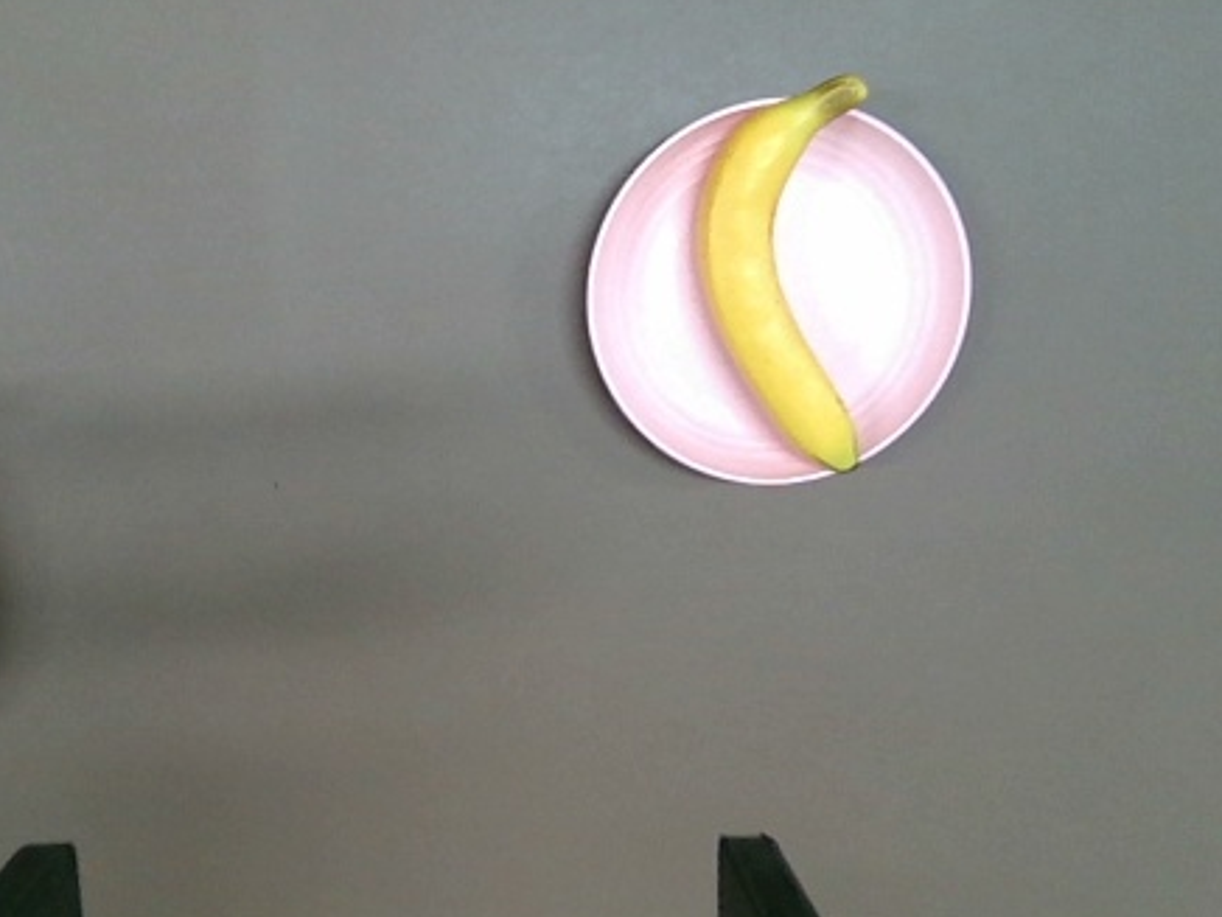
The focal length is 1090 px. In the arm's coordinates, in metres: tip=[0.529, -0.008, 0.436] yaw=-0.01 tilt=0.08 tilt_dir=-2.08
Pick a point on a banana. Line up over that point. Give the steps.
Banana: pixel (760, 332)
Where the gripper would land: (475, 421)
Offset right in the image ≈ 0.144 m
Offset up in the image ≈ 0.049 m
Image right, in the arm's axes = (cos(yaw), sin(yaw)) = (cos(-0.01), sin(-0.01)) = (1.000, -0.010)
Image up, in the arm's axes = (-sin(yaw), cos(yaw)) = (0.010, 1.000)
Move = offset right × image right + offset up × image up = 0.144 × (1.000, -0.010) + 0.049 × (0.010, 1.000) = (0.144, 0.048) m
New position = tip + move = (0.529, -0.008) + (0.144, 0.048) = (0.673, 0.040) m
Length of the move = √(0.144² + 0.048²) = 0.152 m
Lined up before the move (within 0.02 m)? 0.152 ≥ 0.02, so no
